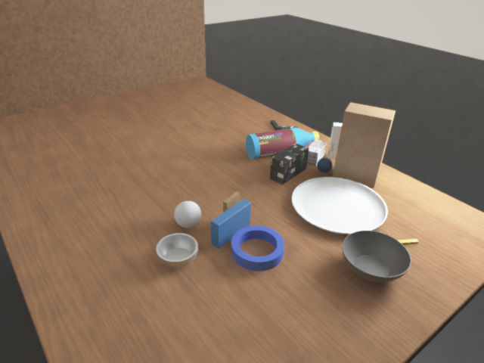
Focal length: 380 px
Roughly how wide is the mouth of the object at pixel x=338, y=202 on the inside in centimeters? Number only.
21.0
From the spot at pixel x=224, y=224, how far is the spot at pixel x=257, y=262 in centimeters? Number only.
9.9
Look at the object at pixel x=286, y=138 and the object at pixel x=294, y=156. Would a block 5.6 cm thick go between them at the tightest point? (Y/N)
N.
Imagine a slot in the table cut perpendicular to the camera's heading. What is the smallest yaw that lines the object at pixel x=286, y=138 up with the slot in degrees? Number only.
21
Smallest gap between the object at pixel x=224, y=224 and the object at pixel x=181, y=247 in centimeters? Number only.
3.5
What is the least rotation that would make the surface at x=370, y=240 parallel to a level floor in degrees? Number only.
55
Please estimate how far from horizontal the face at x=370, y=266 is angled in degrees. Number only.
0
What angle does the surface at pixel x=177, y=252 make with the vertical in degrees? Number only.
90
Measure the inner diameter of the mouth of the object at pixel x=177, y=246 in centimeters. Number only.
7.0
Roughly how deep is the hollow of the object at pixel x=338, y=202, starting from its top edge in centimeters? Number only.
1.4
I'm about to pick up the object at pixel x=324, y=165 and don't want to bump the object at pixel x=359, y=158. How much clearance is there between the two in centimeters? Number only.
0.9
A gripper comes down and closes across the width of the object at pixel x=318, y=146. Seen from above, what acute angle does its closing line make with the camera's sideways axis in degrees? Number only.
26
